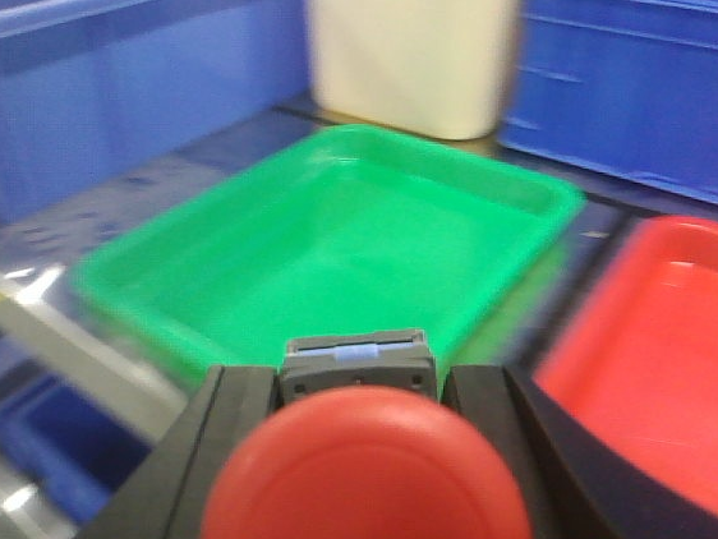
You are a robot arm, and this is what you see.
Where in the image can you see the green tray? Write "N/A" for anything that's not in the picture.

(326, 233)

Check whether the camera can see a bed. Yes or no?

no

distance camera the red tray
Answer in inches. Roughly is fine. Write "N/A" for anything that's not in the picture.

about 16 inches

